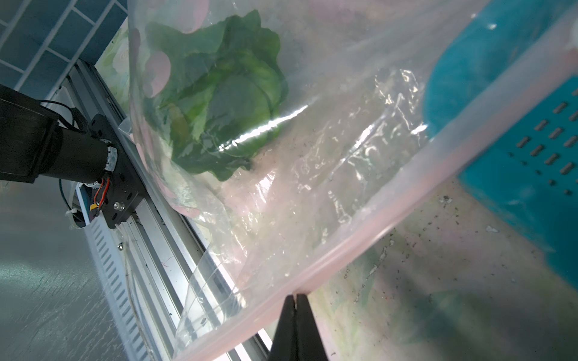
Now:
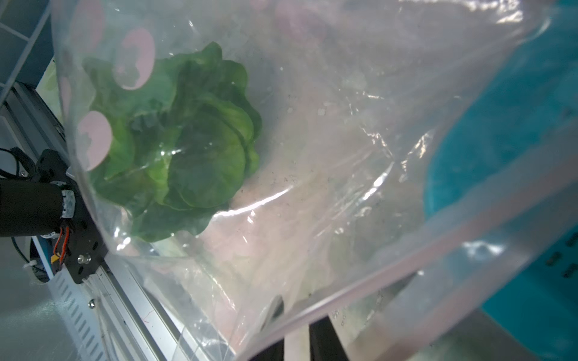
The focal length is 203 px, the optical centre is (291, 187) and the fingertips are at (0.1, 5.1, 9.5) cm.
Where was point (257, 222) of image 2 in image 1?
[274, 183]
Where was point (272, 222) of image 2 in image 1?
[288, 182]
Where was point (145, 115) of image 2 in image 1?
[197, 56]
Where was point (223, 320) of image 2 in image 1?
[233, 265]
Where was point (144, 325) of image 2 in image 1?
[163, 269]
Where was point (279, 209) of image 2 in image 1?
[295, 171]
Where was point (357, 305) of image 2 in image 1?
[360, 260]
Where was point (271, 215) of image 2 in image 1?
[288, 176]
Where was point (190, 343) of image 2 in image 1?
[199, 280]
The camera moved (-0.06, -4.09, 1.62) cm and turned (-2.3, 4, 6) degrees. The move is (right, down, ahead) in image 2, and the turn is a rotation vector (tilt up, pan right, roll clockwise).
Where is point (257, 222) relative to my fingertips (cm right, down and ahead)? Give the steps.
In image 1: (274, 183)
Lens distortion: small
Corrected for the turn = (274, 183) rotated by (2.3, -4, -6) degrees = (259, 177)
Parallax in y = 177 − 222 = -45 px
Pixels from centre = 177 − 187 = -10 px
Depth = (focal length × move down − pixels from centre × move ahead) / parallax = (203 × (-4.09) − (-10) × 1.62) / (-45) = (-830.27 − (-16.2)) / (-45) = -814.07 / (-45) = 18.1 cm
Right of the camera ≈ -3.1 cm
Down from the camera ≈ 2.9 cm
From the fingertips = (right, down, depth) − fingertips = (-3.1, 2.9, 18.1) − (0.1, 5.1, 9.5) = (-3.2, -2.2, 8.6) cm
Would the fingertips close on that exact spot? no
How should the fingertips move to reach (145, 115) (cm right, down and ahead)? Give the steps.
In image 1: (197, 56)
Lens distortion: small, but non-square pixels can throw off triangulation
Estimated depth ≈ 14.4 cm
Right of the camera ≈ -10.4 cm
Down from the camera ≈ -4.7 cm
From the fingertips = (right, down, depth) − fingertips = (-10.4, -4.7, 14.4) − (0.1, 5.1, 9.5) = (-10.5, -9.8, 4.9) cm
Would the fingertips close on that exact spot? no
